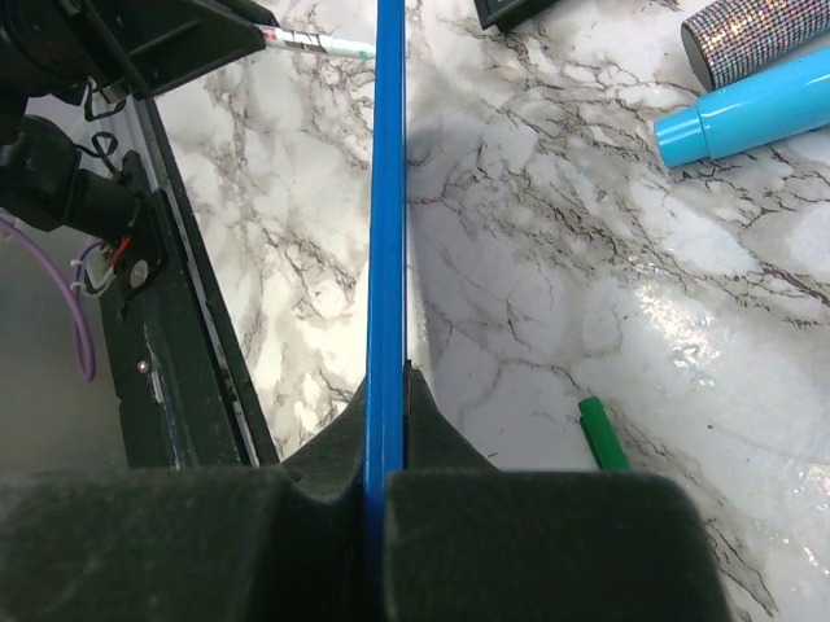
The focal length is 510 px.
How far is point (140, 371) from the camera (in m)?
0.475
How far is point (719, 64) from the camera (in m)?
0.239
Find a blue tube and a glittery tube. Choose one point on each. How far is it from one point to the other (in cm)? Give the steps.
Blue tube: pixel (782, 103), depth ≈ 22.3 cm
Glittery tube: pixel (733, 38), depth ≈ 23.4 cm
Offset in the image plane ≈ 3.8 cm
Depth offset = 23.4 − 22.3 = 1.1 cm
Total distance = √(offset in the image plane² + depth offset²) = √(3.8² + 1.1²) = 4.0 cm
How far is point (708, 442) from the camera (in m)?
0.227
